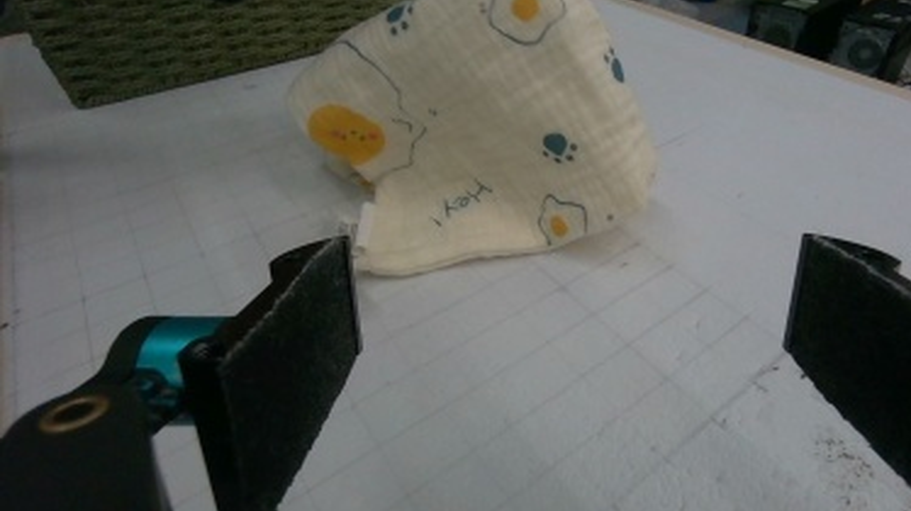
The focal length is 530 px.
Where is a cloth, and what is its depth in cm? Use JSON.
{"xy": [464, 100], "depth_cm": 22.5}
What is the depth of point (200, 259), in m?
0.241
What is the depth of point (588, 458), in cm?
16.8
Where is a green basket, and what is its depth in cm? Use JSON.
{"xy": [135, 40], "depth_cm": 35.3}
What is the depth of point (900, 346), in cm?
7.2
